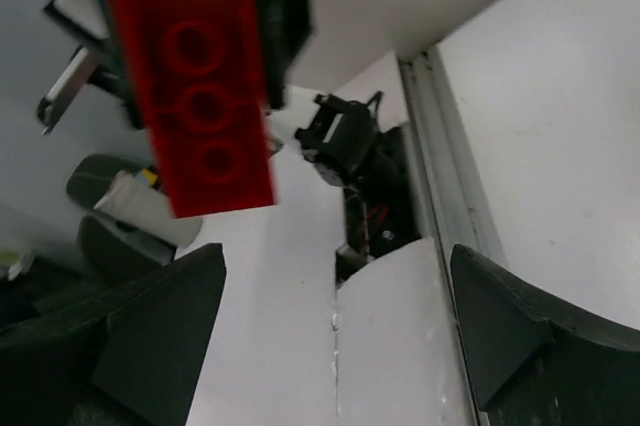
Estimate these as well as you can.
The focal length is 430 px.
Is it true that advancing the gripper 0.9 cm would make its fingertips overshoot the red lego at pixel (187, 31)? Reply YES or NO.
NO.

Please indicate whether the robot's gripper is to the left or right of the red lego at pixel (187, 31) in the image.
Right.

